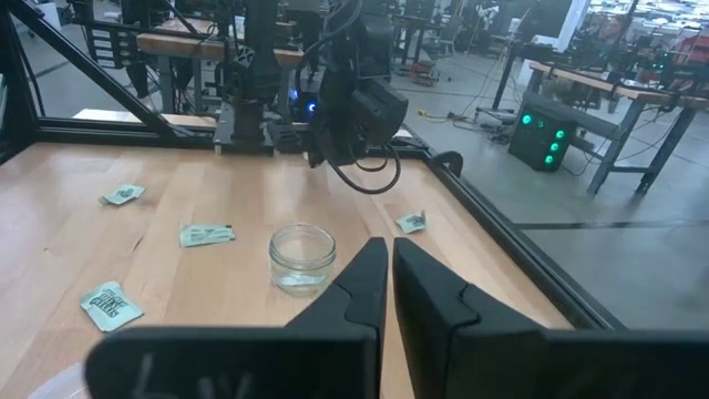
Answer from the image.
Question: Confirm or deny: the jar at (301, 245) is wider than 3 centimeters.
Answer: Yes.

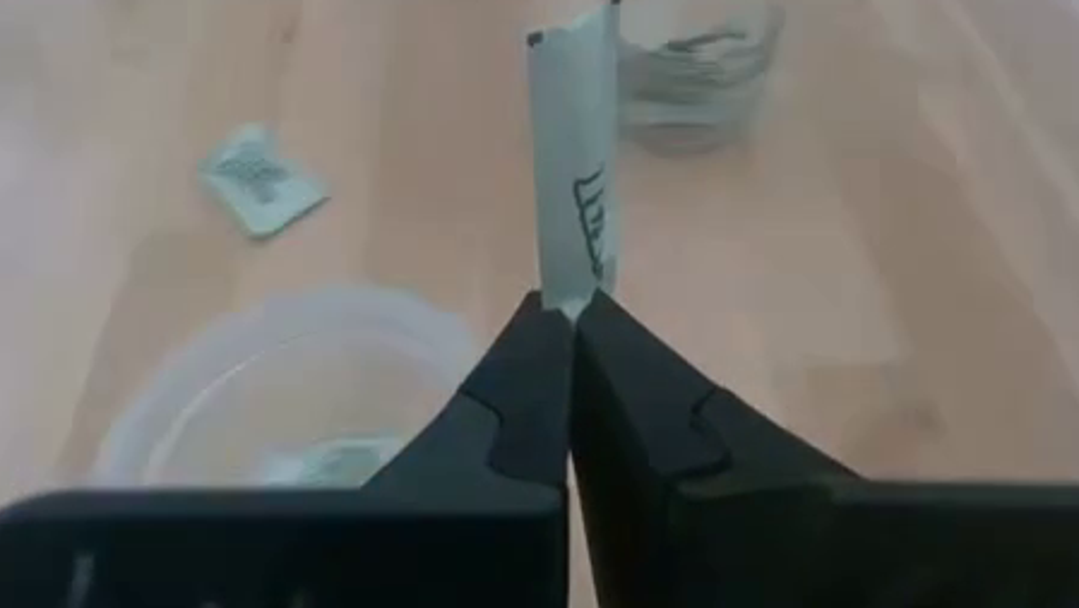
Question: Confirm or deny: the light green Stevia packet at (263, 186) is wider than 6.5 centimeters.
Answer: No.

